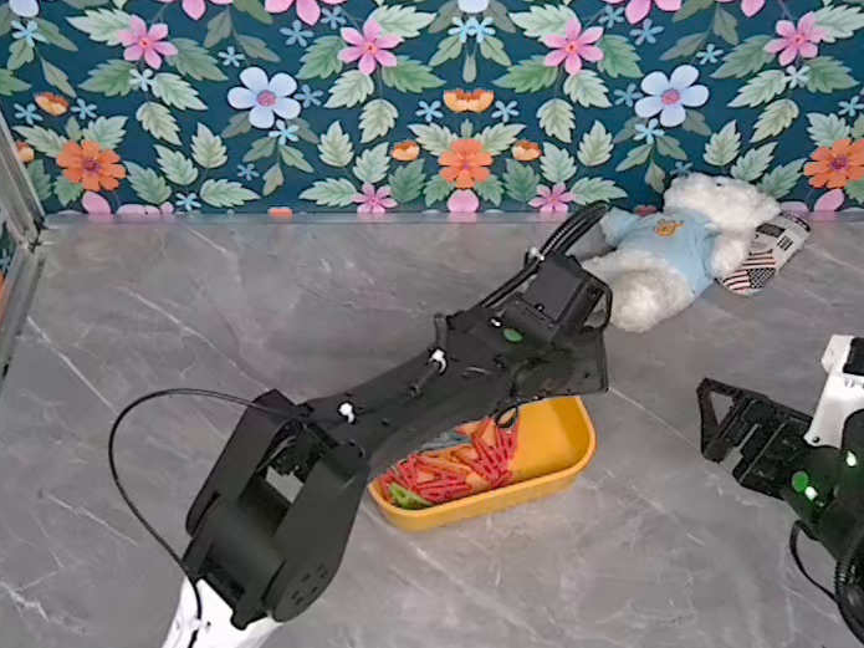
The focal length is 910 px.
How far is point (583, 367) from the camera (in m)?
0.89
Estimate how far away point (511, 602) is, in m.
0.90
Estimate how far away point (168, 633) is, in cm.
62.4
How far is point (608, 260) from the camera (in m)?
1.10
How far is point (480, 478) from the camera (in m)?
0.97
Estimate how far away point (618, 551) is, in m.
0.93
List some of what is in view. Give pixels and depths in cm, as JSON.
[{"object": "patterned pouch near bear", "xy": [775, 240], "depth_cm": 115.9}]
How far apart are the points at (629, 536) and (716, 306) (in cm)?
34.1
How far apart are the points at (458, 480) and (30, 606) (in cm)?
44.5
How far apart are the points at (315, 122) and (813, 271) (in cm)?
66.6
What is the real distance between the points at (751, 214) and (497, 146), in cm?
32.5
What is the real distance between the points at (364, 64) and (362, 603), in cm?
60.9
